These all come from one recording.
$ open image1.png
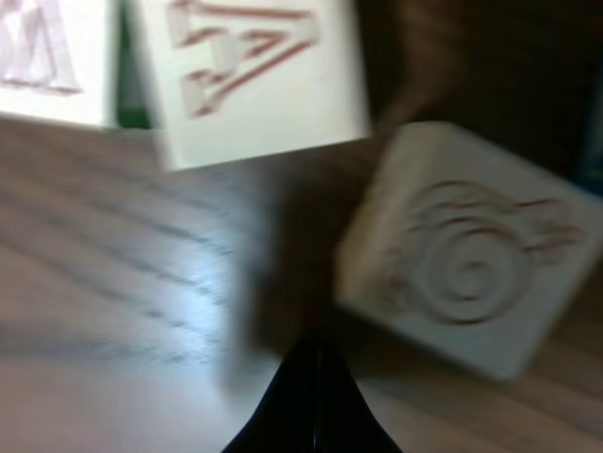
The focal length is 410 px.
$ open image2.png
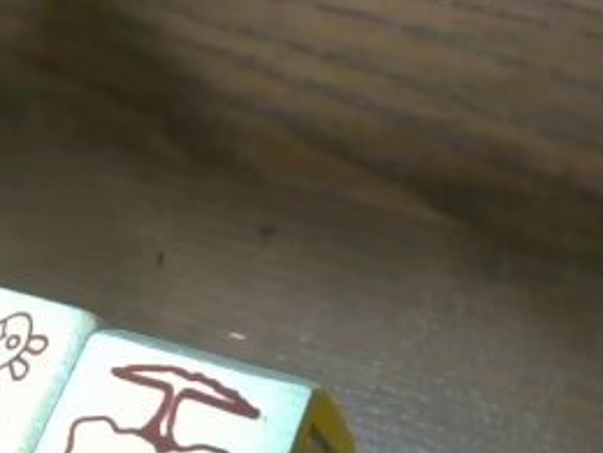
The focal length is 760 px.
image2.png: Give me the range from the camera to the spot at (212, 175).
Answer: Approx. 25.3 centimetres.
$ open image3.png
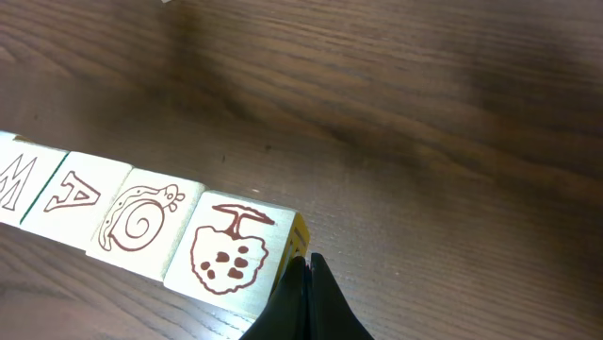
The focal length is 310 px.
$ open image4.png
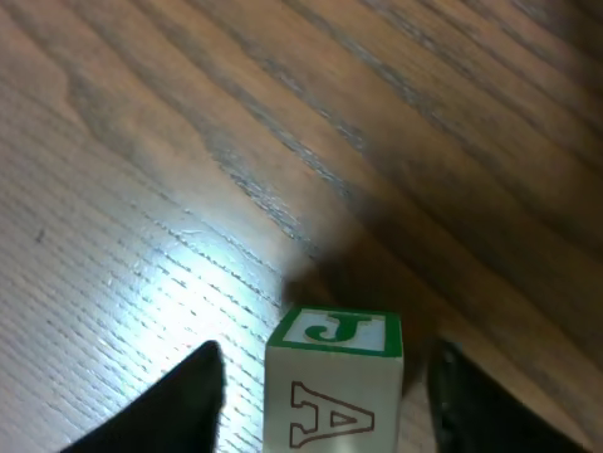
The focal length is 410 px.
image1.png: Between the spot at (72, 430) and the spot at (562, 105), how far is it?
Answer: Approx. 14.0 centimetres.
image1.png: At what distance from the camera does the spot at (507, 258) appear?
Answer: Approx. 6.0 centimetres.
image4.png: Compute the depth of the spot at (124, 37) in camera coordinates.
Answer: Approx. 11.7 centimetres.
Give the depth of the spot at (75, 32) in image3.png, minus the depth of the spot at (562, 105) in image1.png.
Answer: 21.7 centimetres.
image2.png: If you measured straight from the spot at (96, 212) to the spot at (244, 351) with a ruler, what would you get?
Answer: Approx. 7.3 centimetres.
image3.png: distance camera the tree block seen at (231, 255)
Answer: Approx. 8.9 centimetres.
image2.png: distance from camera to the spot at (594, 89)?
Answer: Approx. 22.8 centimetres.
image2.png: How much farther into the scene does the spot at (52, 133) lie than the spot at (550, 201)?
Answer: Approx. 5.0 centimetres.
